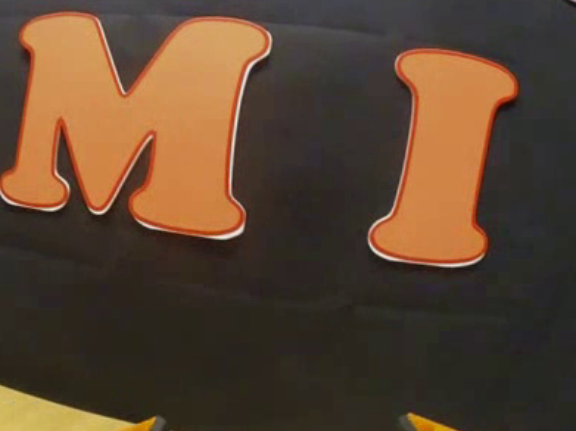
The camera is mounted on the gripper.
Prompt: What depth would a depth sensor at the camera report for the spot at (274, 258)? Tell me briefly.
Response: I'd estimate 21.7 inches.

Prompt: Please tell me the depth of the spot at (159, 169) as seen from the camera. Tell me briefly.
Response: It's 21.3 inches away.

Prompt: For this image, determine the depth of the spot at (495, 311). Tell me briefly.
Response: About 21.6 inches.

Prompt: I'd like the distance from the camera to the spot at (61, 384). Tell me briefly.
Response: Around 24.1 inches.

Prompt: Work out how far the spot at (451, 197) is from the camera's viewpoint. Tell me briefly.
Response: It's about 20.9 inches away.

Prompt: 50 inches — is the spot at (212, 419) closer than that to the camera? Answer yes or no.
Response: Yes.

